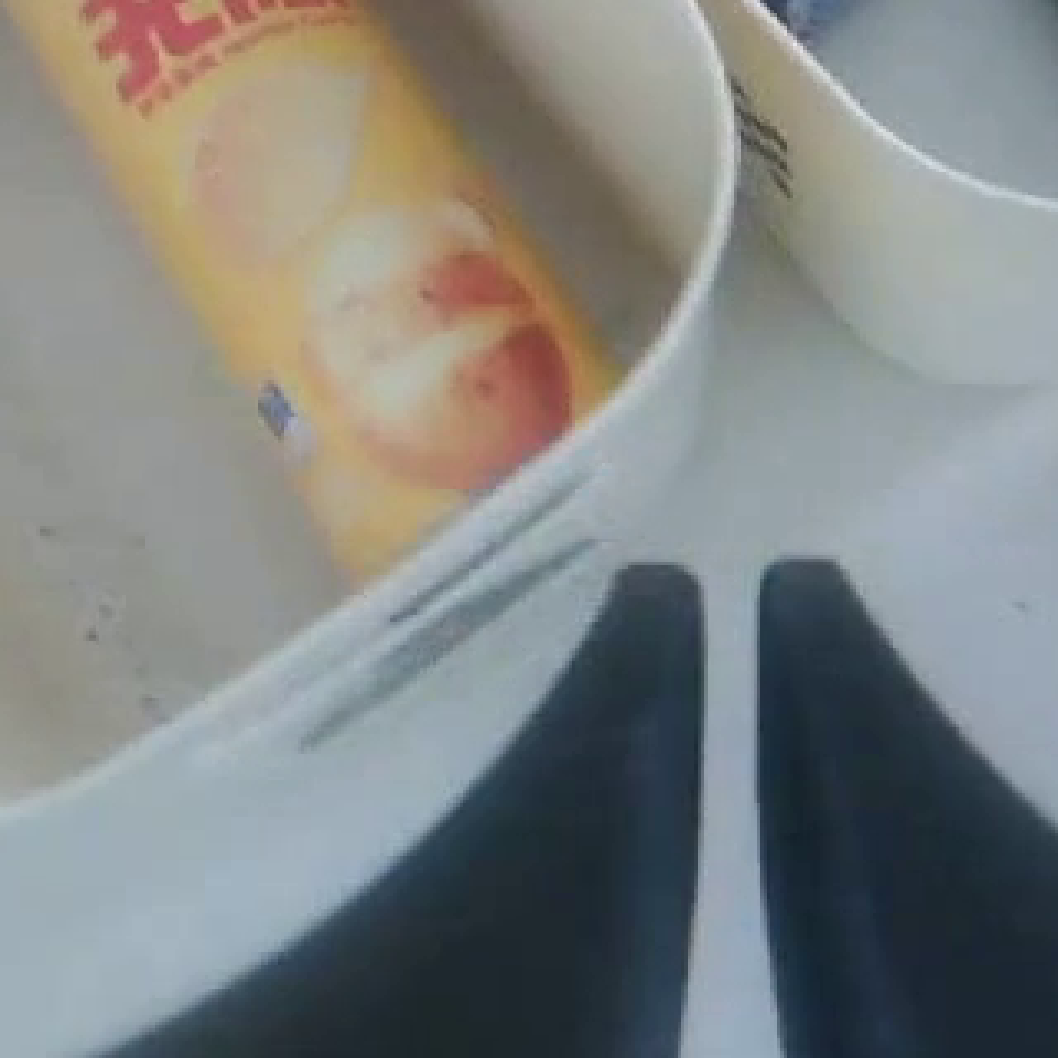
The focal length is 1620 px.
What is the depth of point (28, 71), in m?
0.408
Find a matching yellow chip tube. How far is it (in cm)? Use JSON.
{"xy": [276, 140], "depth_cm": 32.0}
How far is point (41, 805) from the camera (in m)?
0.218
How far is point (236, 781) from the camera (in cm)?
36.1
